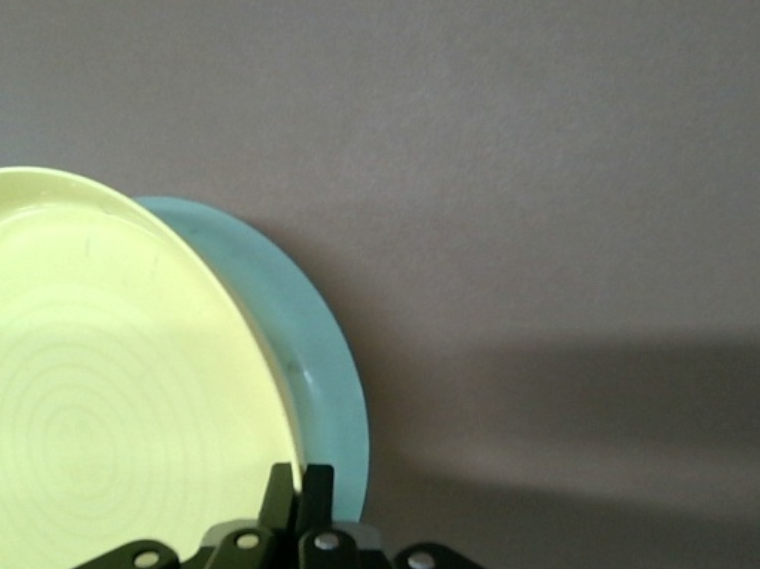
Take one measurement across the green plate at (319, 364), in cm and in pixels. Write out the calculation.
Real span: about 11.4 cm
Edge pixels: (203, 205), (368, 470)
Span in the image = sqrt((368 - 203)^2 + (470 - 205)^2) = 312 px
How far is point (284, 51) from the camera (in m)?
0.20
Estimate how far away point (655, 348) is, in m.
0.17
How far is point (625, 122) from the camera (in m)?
0.17
